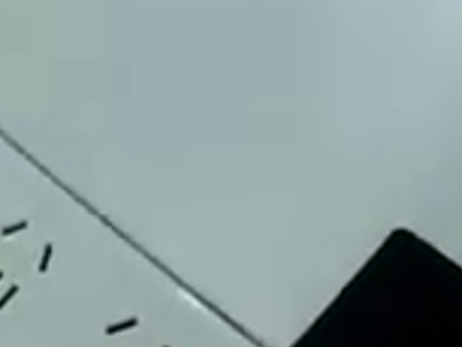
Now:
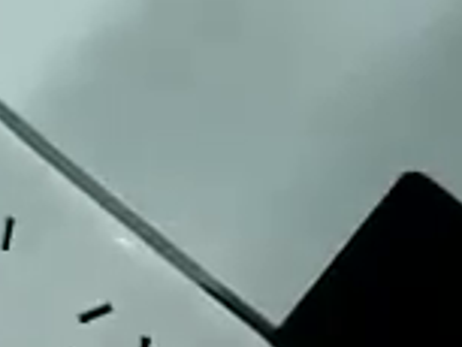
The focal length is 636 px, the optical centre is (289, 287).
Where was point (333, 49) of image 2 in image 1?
[331, 134]
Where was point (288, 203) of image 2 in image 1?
[292, 254]
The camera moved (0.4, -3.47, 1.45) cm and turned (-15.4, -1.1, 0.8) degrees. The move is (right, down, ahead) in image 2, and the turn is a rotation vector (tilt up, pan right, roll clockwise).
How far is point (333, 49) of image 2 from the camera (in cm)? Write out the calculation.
In image 1: (331, 134)
Lens distortion: too large to triangulate
Depth by eye ≈ 16.0 cm
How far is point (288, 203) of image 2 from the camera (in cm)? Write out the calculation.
In image 1: (292, 254)
Lens distortion: small
Without the rotation = (292, 254) rotated by (15.4, 1.1, -0.8) degrees = (303, 76)
Shift in y = 76 - 203 = -127 px
Pixels from centre = 76 - 287 = -211 px
Depth = (focal length * move down - pixels from centre * move ahead) / shift = (636 * (-3.47) - (-211) * 1.45) / (-127) = (-2206.92 - (-305.95)) / (-127) = -1900.97 / (-127) = 15.0 cm
